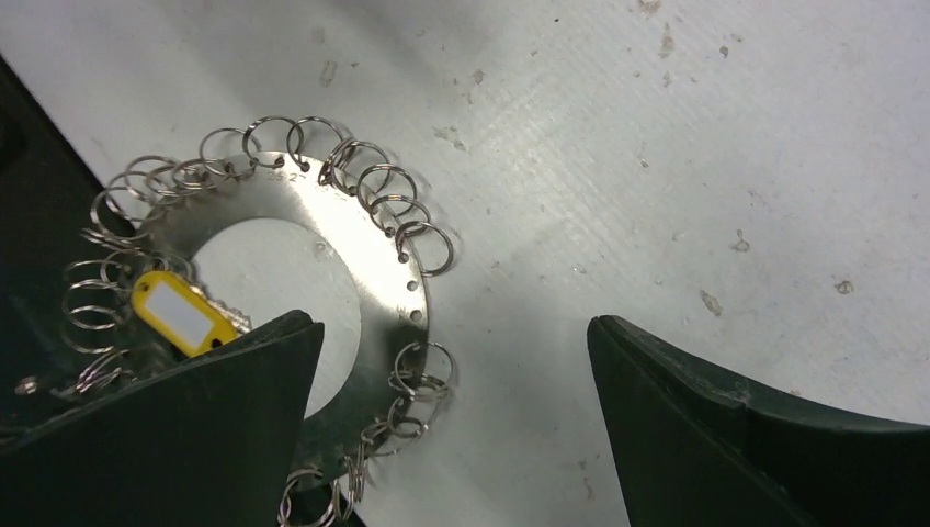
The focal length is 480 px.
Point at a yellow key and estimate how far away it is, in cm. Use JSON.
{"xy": [169, 306], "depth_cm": 19.7}
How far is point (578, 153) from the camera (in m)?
0.180
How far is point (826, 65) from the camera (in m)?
0.168
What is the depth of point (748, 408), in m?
0.070
